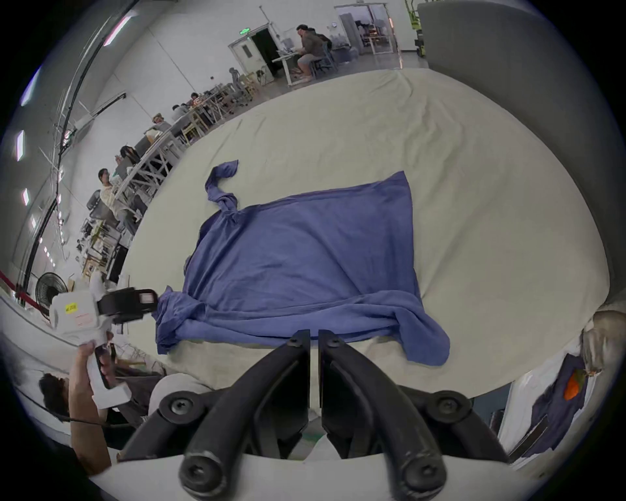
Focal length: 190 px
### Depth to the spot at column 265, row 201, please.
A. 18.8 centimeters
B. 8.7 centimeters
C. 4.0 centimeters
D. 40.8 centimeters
D

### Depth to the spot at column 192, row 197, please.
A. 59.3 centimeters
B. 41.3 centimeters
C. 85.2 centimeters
A

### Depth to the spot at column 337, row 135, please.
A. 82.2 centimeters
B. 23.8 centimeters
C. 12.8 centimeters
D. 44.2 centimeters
D

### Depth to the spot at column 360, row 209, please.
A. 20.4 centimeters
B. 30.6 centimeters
B

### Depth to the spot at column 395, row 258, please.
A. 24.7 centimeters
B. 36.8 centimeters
A

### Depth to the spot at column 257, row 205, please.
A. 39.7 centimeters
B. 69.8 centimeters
A

